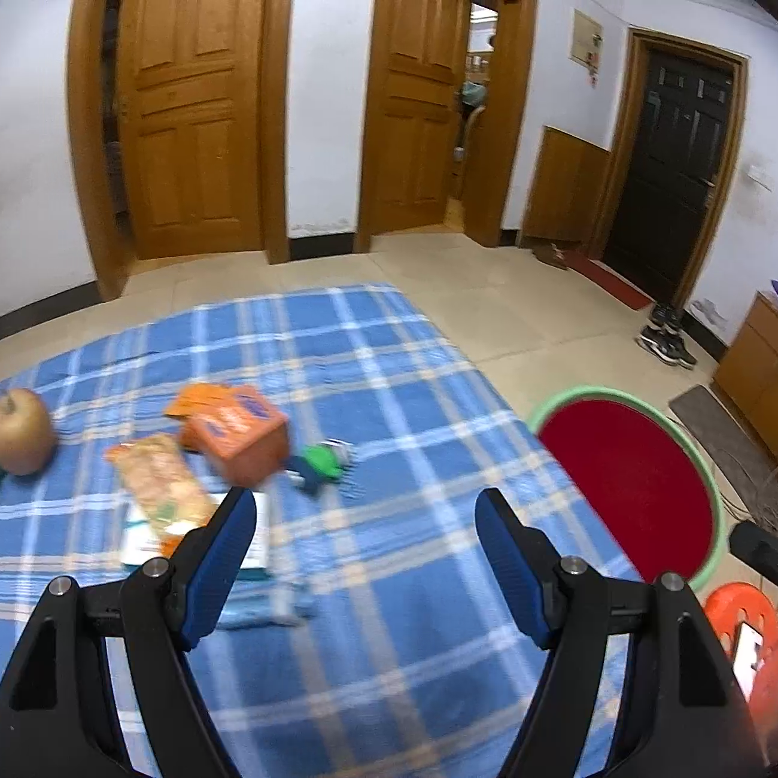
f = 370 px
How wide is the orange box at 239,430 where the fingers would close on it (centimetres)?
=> 6
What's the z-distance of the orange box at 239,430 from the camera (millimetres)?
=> 205
